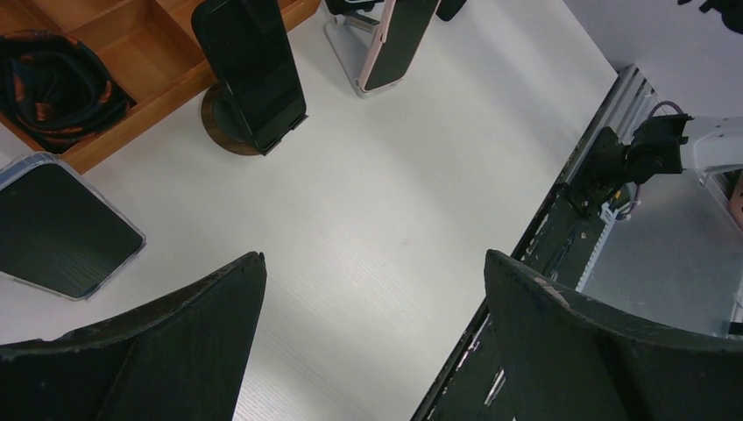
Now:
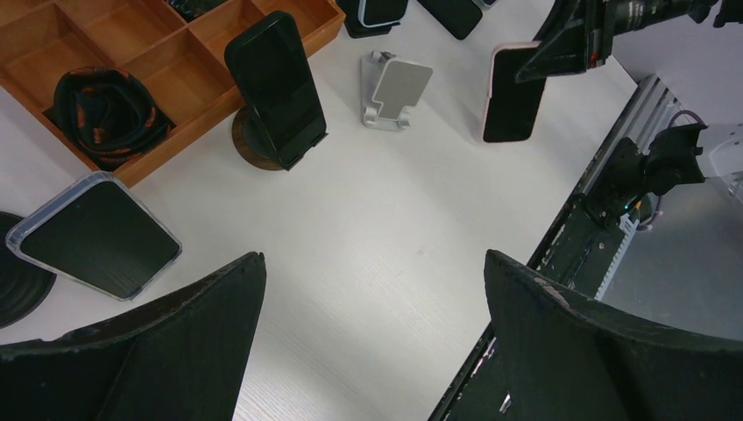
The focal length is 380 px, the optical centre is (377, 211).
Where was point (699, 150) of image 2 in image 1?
[684, 139]
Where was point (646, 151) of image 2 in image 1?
[626, 140]
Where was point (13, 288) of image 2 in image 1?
out of view
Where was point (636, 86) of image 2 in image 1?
[616, 75]
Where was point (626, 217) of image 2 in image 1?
[606, 206]
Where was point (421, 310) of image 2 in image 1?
[405, 304]
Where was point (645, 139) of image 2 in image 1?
[624, 130]
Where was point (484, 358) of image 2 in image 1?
[470, 351]
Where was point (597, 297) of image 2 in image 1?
[582, 289]
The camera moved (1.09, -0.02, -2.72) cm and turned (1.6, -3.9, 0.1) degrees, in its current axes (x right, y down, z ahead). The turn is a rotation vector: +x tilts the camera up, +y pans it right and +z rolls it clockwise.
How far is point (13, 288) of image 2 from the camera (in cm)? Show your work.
In image 1: out of view, so can't triangulate
Depth by eye: about 34.3 cm
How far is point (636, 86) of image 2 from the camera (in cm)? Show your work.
In image 1: (616, 75)
Lens distortion: small
With the camera's turn undone = (616, 75) rotated by (-1.6, 3.9, -0.1) degrees = (651, 80)
Parallax in x = 651 - 636 = 15 px
Pixels from centre = 651 - 377 = 274 px
Depth = (focal length * move right - pixels from centre * move ahead) / parallax = (380 * 1.09 - 274 * (-2.72)) / 15 = (414.2 - (-745.28)) / 15 = 1159.48 / 15 = 77.3 cm
